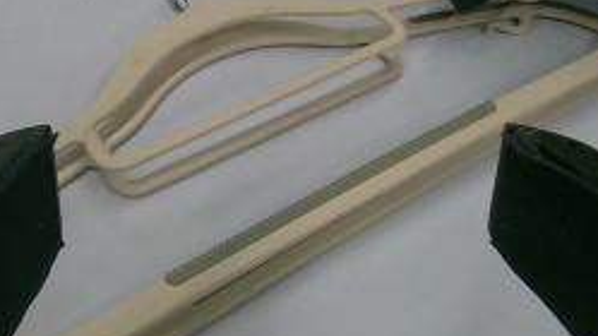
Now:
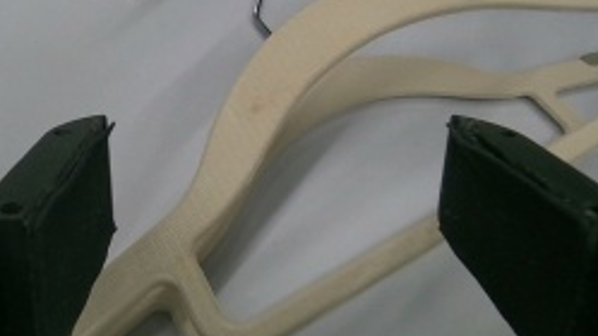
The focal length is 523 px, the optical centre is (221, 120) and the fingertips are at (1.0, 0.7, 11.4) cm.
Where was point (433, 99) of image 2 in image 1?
[295, 46]
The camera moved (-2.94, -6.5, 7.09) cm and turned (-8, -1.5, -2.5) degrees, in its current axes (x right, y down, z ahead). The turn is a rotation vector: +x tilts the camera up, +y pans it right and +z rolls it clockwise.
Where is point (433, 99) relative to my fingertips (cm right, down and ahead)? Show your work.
Same point in image 1: (295, 46)
Lens distortion: small
With the camera's turn undone = (295, 46) rotated by (8, 1.5, 2.5) degrees = (316, -27)
Shift in y = -27 - 99 = -126 px
Pixels from centre = -27 - 120 = -147 px
Depth = (focal length × move down - pixels from centre × move ahead) / shift = (523 × (-6.5) - (-147) × 7.09) / (-126) = (-3399.5 - (-1042.23)) / (-126) = -2357.27 / (-126) = 18.7 cm
Right of the camera = (x - centre x) × depth / focal length = (433 - 221) × 18.7 / 523 = 7.6 cm
Down from the camera = (y - centre y) × depth / focal length = (99 - 120) × 18.7 / 523 = -0.8 cm
From the fingertips = (right, down, depth) - fingertips = (7.6, -0.8, 18.7) - (1.0, 0.7, 11.4) = (6.6, -1.5, 7.3) cm
If I closed now, would that point be between the fingertips? no
